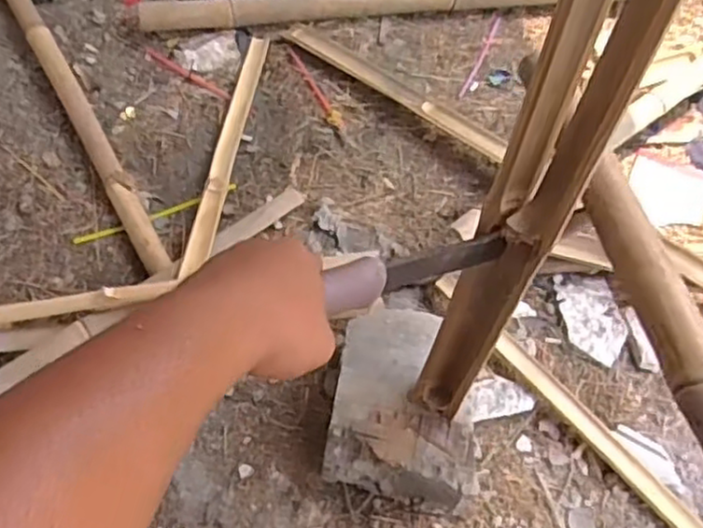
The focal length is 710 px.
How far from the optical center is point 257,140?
1046mm

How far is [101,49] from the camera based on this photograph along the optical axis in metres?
1.13

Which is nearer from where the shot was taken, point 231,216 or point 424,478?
point 424,478

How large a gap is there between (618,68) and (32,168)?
832mm

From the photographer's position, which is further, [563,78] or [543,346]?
[543,346]

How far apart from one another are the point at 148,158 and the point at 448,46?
0.53m

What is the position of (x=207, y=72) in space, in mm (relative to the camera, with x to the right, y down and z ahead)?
(-231, -306, 1123)

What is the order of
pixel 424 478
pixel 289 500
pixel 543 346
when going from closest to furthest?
pixel 424 478, pixel 289 500, pixel 543 346

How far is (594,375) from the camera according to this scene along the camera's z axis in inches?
35.27

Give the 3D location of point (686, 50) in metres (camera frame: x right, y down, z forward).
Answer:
(0.522, -0.333, 1.173)

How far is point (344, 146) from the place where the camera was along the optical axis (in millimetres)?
1054

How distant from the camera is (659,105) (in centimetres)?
107.2

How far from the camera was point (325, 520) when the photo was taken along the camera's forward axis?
2.519 feet

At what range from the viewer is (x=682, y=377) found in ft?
1.66

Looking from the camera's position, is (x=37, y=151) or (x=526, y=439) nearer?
(x=526, y=439)

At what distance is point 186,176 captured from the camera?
1.02 metres

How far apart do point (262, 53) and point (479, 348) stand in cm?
70.2

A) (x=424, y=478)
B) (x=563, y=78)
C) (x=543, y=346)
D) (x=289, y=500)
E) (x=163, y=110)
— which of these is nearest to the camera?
(x=563, y=78)

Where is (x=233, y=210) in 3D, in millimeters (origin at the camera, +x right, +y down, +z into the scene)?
(-166, -74, 980)

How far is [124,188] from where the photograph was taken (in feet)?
3.10

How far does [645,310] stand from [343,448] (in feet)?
1.09

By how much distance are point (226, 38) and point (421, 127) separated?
1.168 ft

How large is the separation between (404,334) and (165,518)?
335mm
